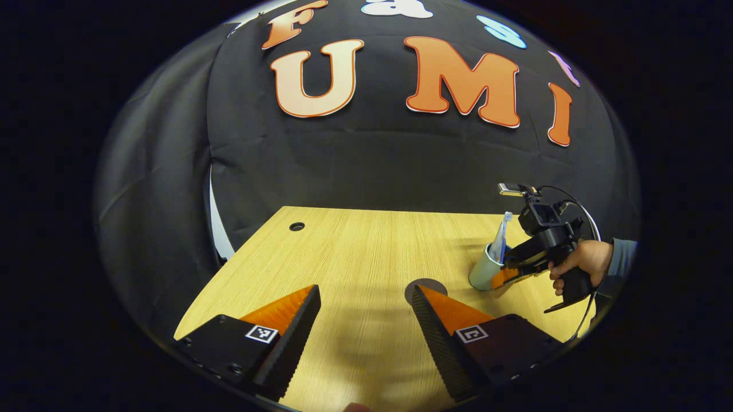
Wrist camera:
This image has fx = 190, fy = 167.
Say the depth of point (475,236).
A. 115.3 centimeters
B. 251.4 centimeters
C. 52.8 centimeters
C
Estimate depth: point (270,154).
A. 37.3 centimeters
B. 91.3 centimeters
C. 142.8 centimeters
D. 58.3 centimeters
D
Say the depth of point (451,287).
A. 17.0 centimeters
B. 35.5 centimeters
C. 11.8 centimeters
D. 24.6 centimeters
B
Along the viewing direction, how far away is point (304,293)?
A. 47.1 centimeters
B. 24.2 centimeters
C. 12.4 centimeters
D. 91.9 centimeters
C
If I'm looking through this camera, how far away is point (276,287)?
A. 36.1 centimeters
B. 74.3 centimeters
A
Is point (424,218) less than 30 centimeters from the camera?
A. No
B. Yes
A
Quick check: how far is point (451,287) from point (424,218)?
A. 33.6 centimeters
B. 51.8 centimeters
A
